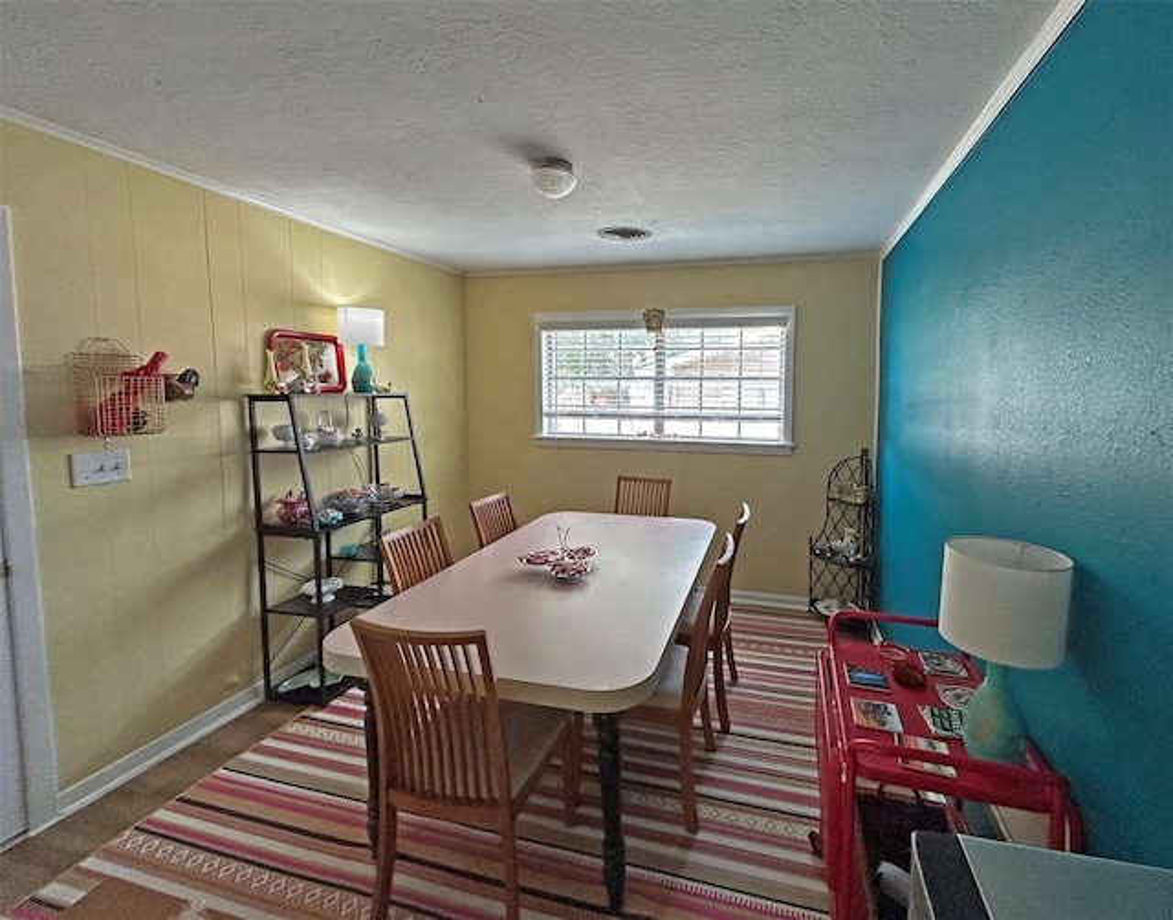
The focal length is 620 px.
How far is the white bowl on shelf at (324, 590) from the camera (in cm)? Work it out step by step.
Edges: (299, 592), (343, 587)
Real size ≈ 21.8 cm
Size in the image = √((343 − 299)² + (592 − 587)²) = 44 px
Depth = focal length × real size / size in the image = 620 × 21.8 / 44 = 307.2 cm
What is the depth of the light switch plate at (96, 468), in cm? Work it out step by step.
Edges: (69, 471), (130, 463)
Real size ≈ 22.2 cm
Size in the image = √((130 − 69)² + (471 − 463)²) = 62 px
Depth = focal length × real size / size in the image = 620 × 22.2 / 62 = 222.0 cm
